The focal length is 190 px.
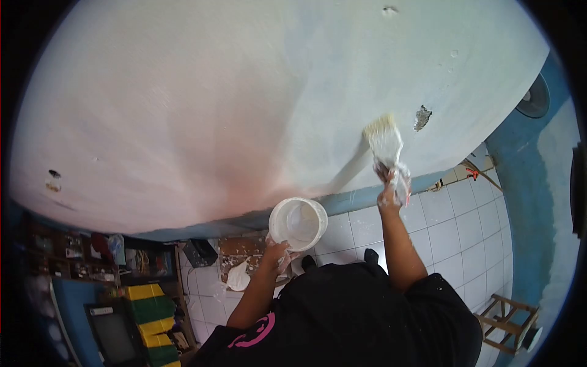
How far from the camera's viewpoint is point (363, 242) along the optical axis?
1250mm

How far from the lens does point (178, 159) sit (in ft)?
1.07

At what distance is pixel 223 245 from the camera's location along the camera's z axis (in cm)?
95.1

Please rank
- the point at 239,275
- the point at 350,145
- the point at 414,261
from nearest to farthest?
the point at 414,261
the point at 350,145
the point at 239,275

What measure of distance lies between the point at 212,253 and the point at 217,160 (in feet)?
4.42

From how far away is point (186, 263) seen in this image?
160.3cm

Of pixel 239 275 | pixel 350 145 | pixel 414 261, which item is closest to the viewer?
pixel 414 261

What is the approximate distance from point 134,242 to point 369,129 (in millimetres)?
1836

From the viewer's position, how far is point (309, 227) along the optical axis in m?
0.64

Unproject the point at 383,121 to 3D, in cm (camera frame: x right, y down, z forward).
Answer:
(17.2, -13.8, 33.3)

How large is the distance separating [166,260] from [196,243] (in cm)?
47.1

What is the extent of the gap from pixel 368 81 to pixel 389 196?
0.22 metres

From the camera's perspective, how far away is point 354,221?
1.32m

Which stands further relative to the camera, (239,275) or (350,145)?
(239,275)

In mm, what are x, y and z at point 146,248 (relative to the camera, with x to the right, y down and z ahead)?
(-1351, 521, 1215)

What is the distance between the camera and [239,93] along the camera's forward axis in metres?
0.23

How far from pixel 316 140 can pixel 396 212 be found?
23.1cm

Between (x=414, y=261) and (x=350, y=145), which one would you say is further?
(x=350, y=145)

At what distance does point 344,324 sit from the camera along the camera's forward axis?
1.28 m

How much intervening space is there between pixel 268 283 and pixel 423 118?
21.35 inches

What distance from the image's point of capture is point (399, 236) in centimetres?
35.9

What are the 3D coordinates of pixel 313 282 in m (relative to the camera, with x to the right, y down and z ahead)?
(0.114, 0.653, 1.225)
